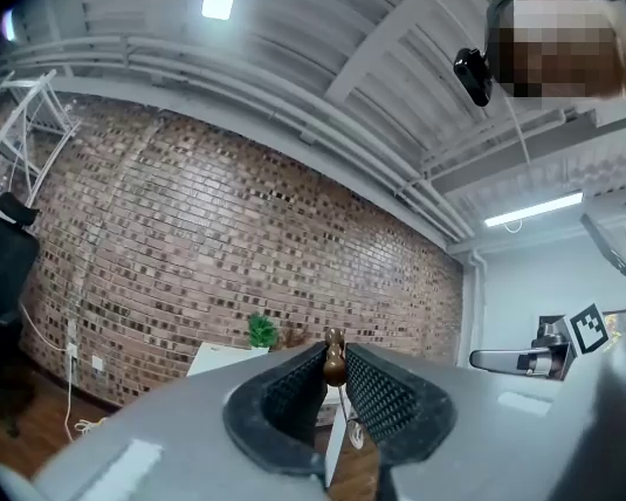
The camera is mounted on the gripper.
Give an estimate of the distance between pixel (268, 180) and pixel (325, 251). (in m) Return JSON.
Answer:
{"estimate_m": 0.76}
Based on this photo, what's the distance between pixel (359, 244) and pixel (310, 142)? (in m) Return JSON.
Answer:
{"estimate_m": 1.14}
I'd like to know the distance between pixel (376, 244) and pixel (373, 259). (in m) Return JSON.
Answer:
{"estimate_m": 0.17}
